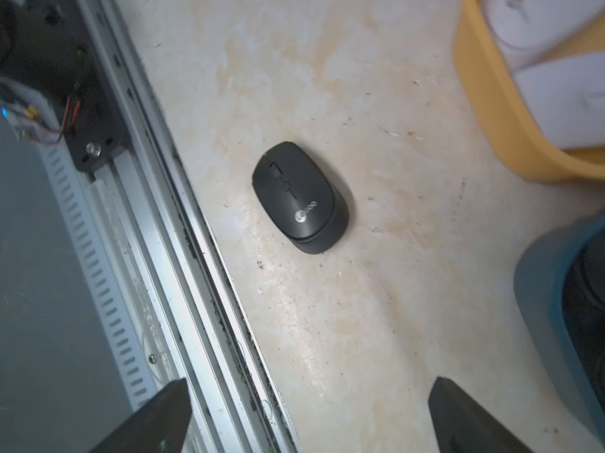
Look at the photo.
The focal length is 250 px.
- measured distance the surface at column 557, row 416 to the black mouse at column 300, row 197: 25 centimetres.
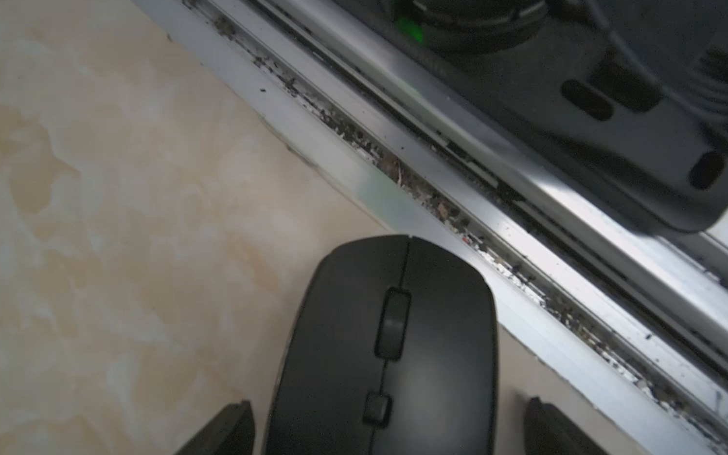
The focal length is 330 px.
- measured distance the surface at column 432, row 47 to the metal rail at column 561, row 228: 7 centimetres.
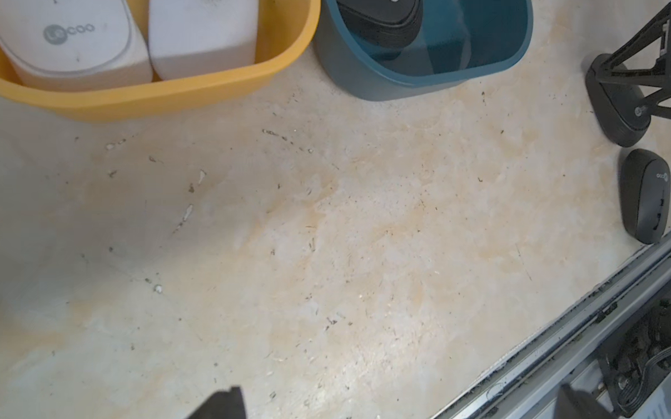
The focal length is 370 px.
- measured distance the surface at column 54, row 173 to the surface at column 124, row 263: 6 centimetres.
